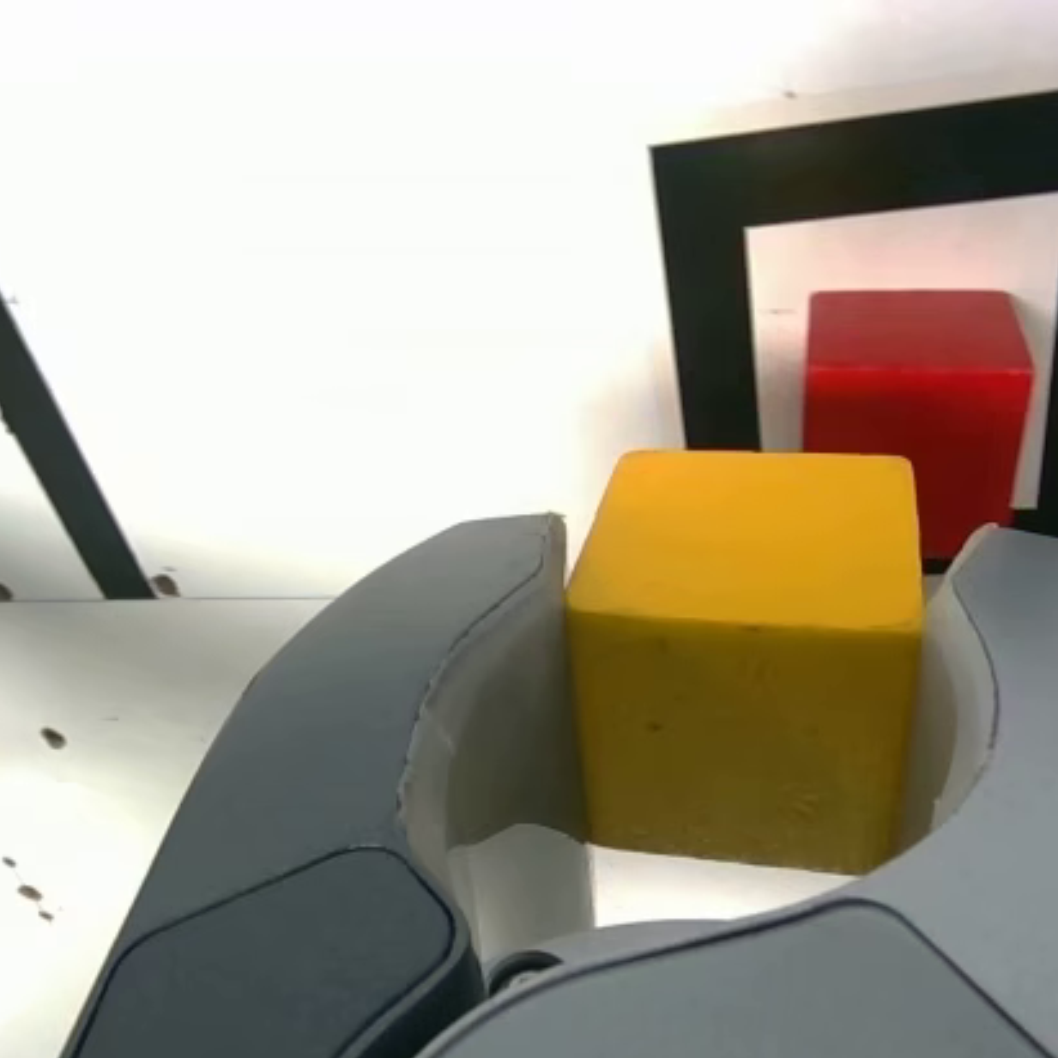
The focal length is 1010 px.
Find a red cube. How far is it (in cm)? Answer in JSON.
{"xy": [917, 374], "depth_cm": 17.7}
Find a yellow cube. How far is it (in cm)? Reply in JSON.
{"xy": [796, 770], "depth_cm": 11.3}
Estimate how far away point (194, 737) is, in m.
0.350
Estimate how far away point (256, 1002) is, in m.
0.066
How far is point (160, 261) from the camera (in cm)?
24.1
